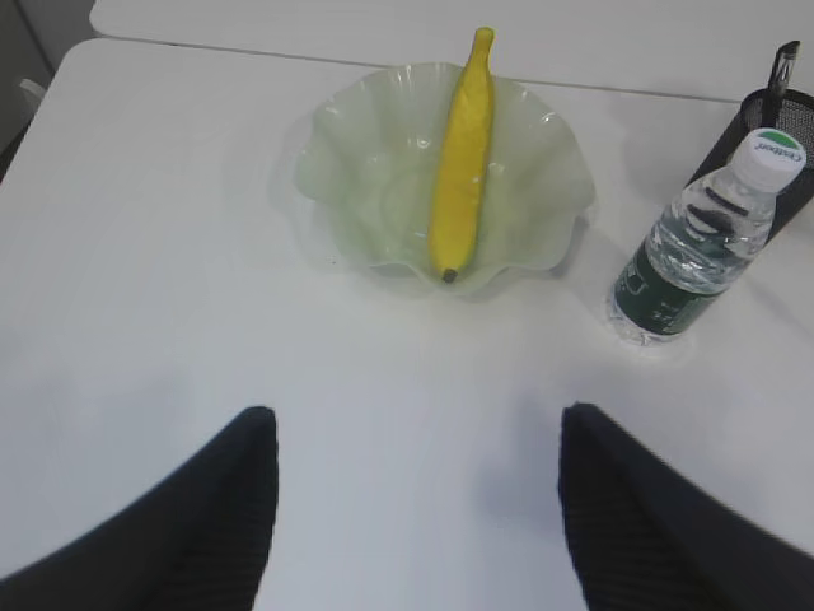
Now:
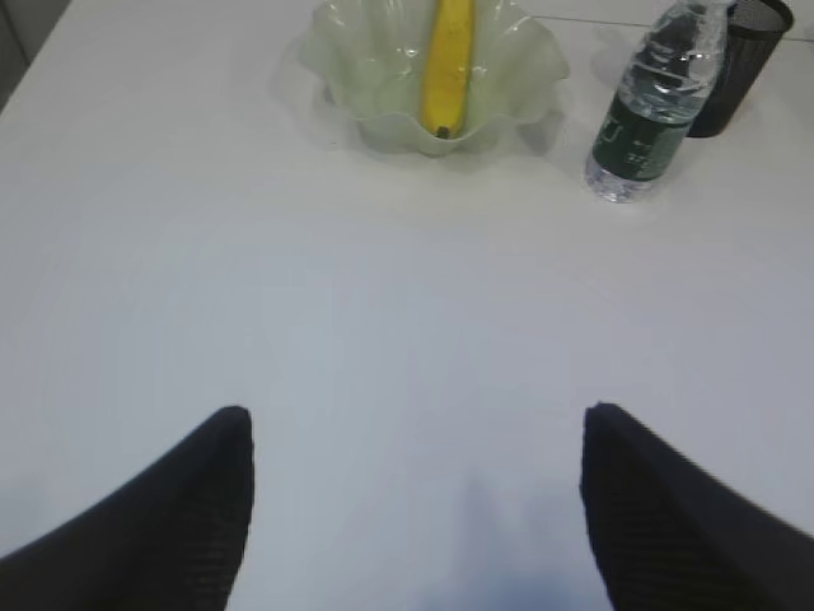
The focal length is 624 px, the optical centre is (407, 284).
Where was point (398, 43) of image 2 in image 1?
[409, 132]
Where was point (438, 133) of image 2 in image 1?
[444, 276]
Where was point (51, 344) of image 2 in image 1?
[24, 535]
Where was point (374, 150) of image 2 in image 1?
[376, 273]
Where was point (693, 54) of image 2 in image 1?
[732, 239]
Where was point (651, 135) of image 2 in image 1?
[681, 301]
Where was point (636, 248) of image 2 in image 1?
[654, 409]
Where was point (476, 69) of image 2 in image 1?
[493, 165]
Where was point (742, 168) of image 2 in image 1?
[780, 298]
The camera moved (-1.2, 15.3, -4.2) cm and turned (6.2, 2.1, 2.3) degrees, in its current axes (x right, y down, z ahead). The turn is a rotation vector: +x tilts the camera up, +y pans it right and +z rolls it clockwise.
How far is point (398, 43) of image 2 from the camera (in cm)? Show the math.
In image 1: (409, 132)
Lens distortion: small
Without the rotation = (409, 132) rotated by (-6.2, -2.1, -2.3) degrees = (382, 202)
Shift in y = 202 - 43 = 159 px
Pixels from centre = 202 - 284 = -82 px
Depth = (focal length × move down - pixels from centre × move ahead) / shift = (624 × 15.3 - (-82) × (-4.2)) / 159 = (9547.2 - 344.4) / 159 = 9202.8 / 159 = 57.9 cm
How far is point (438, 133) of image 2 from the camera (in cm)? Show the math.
In image 1: (444, 276)
Lens distortion: small
Without the rotation = (444, 276) rotated by (-6.2, -2.1, -2.3) degrees = (422, 343)
Shift in y = 343 - 133 = 210 px
Pixels from centre = 343 - 284 = 59 px
Depth = (focal length × move down - pixels from centre × move ahead) / shift = (624 × 15.3 - 59 × (-4.2)) / 210 = (9547.2 - (-247.8)) / 210 = 9795 / 210 = 46.6 cm
